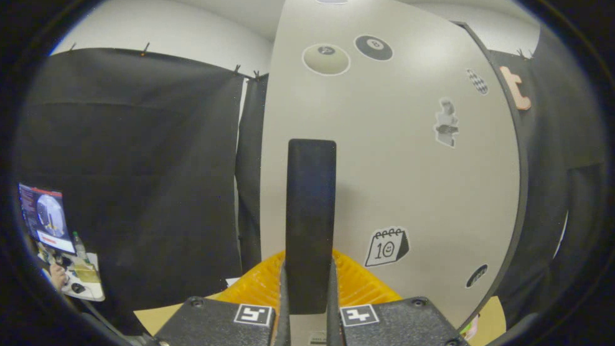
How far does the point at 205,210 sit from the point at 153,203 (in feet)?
1.04

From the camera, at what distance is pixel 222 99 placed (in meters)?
1.16

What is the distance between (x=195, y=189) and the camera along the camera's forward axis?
997 mm

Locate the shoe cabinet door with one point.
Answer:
(394,152)

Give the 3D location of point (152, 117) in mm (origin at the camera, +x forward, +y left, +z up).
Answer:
(781, 825, 340)

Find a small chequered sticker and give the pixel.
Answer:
(477, 81)

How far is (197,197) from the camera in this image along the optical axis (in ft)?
3.28

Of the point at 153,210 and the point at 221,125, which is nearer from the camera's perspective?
the point at 153,210

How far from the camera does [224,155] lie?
1.17m

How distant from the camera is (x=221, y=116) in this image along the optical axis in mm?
1160

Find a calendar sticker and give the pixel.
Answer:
[386, 247]

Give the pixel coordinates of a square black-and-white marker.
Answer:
[254, 314]

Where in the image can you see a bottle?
(78, 246)

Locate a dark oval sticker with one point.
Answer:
(476, 275)

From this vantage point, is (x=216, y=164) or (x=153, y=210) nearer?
(x=153, y=210)

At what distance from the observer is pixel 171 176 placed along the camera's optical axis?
891 millimetres

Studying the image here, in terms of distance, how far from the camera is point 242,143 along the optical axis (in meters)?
1.29

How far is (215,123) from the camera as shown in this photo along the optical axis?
112.6cm

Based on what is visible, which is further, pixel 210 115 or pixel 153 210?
pixel 210 115

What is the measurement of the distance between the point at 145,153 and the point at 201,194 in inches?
16.74

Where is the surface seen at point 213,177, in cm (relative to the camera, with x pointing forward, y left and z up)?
(109.4, 55.7, -2.7)

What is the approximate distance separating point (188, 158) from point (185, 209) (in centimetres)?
32.6

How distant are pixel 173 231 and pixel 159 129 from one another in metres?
0.64
